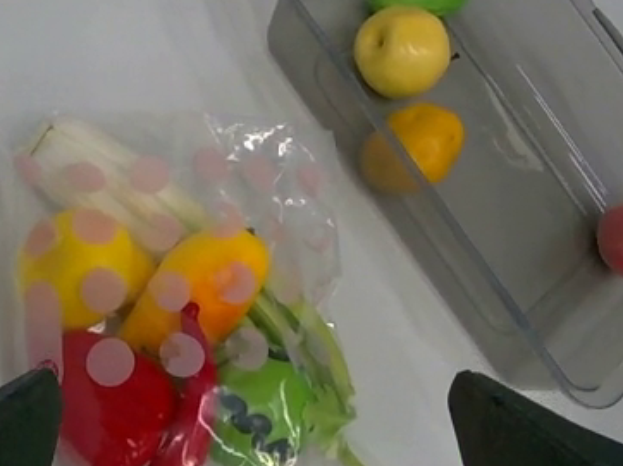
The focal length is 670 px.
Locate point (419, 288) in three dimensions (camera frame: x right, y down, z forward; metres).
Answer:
(0.089, 0.047, 0.566)

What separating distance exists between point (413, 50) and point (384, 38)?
26mm

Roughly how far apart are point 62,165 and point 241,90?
18.0cm

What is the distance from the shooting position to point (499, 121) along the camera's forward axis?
2.247ft

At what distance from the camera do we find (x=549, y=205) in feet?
2.210

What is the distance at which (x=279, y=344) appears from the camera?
417 mm

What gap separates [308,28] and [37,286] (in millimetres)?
263

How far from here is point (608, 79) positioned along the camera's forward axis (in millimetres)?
663

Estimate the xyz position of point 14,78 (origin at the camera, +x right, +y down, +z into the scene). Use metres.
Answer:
(-0.211, -0.110, 0.474)

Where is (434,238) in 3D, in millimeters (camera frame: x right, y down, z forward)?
(95, 5, 530)

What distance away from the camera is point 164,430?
14.18 inches

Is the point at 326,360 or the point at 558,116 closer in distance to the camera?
the point at 326,360

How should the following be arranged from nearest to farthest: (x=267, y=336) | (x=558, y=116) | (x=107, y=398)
1. (x=107, y=398)
2. (x=267, y=336)
3. (x=558, y=116)

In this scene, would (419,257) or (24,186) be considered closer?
(24,186)

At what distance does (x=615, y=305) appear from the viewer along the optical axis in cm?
62.8

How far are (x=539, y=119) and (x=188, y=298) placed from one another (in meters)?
0.461

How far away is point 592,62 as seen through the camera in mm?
667

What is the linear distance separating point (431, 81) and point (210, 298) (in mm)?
305

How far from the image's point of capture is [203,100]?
539 mm

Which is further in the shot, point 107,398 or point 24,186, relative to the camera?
point 24,186

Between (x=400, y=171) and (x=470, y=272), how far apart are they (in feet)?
0.300

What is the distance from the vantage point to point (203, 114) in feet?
1.751

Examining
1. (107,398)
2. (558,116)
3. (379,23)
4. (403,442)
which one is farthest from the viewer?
(558,116)
